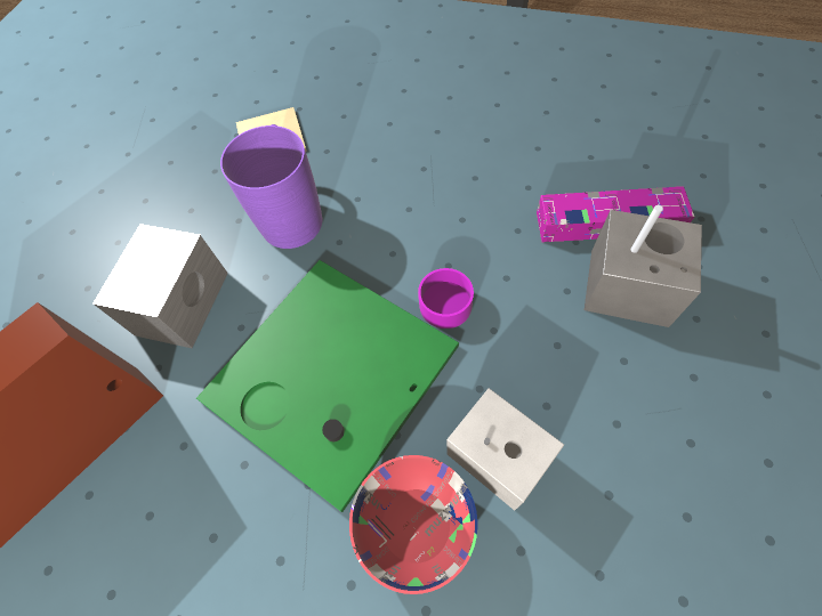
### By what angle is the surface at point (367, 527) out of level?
58°.

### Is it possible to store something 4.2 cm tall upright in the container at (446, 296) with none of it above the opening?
Nope.

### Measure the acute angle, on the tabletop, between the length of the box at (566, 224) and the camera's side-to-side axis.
2°.

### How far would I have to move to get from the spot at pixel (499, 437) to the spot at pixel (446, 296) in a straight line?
15.7 cm.

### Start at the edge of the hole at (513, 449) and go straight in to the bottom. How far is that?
0.8 cm.

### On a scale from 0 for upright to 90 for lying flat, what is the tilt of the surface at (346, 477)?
90°.

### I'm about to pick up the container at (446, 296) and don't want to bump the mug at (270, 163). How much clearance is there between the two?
13.0 cm.

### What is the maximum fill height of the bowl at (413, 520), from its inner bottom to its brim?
3.8 cm.

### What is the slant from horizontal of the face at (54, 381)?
90°.

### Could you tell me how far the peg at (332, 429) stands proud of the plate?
1.0 cm.

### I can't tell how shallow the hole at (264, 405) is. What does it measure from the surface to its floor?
0.4 cm.

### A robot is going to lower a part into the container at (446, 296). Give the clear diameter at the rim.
4.6 cm.

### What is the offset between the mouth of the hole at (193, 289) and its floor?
0.5 cm.

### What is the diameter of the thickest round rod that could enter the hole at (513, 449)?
1.3 cm.

